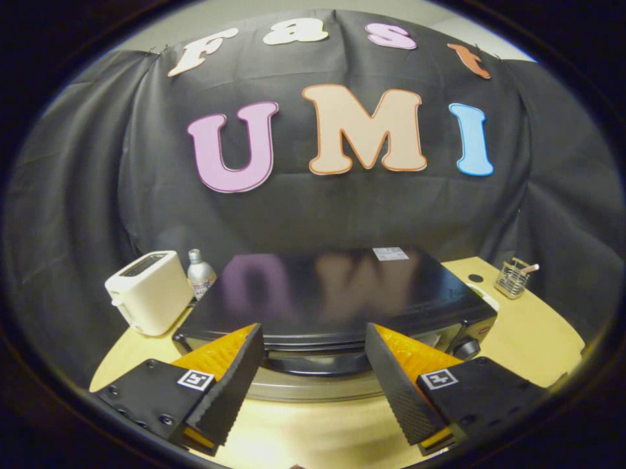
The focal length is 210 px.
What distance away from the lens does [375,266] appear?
0.870ft

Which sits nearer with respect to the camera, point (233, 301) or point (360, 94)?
point (233, 301)

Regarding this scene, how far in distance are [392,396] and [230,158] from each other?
0.67 m

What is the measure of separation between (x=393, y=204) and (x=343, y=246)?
0.21 metres

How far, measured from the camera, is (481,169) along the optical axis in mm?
527

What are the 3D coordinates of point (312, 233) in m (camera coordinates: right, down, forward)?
(-0.003, -0.004, 0.632)

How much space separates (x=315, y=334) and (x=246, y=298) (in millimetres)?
94

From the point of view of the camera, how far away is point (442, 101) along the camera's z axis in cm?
46.5

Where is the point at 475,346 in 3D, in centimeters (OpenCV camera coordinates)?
(17.4, 13.6, 14.6)

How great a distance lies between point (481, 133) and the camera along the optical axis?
479 millimetres

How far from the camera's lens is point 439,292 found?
19.2 centimetres

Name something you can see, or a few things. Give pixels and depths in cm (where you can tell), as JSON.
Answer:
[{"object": "control knob", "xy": [468, 348], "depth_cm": 14.8}, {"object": "black toaster oven", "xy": [329, 293], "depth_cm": 21.4}, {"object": "wire holder", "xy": [512, 278]}, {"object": "light wooden table", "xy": [525, 339]}, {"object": "small silver bottle", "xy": [200, 272], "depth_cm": 38.2}, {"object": "white pop-up toaster", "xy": [150, 299], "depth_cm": 32.4}]

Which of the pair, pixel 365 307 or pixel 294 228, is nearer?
pixel 365 307

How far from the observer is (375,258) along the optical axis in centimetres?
28.7

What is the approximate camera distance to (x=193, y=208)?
614mm

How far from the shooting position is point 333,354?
0.474ft

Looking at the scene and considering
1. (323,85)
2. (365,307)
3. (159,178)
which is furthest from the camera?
(159,178)

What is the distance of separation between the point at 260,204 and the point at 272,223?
7.3 centimetres
